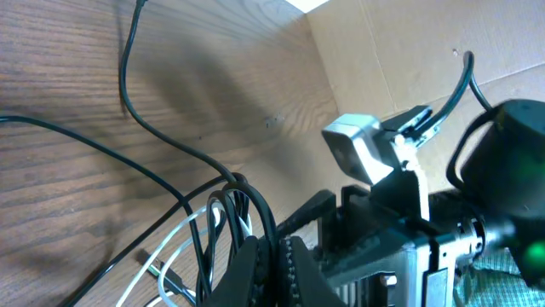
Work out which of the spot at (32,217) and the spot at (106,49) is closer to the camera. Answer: spot at (32,217)
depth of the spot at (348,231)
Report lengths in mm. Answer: 201
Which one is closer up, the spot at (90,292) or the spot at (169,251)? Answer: spot at (90,292)
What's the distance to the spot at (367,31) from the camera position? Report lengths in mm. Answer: 892
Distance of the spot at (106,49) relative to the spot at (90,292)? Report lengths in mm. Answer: 200
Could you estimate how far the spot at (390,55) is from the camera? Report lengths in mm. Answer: 879
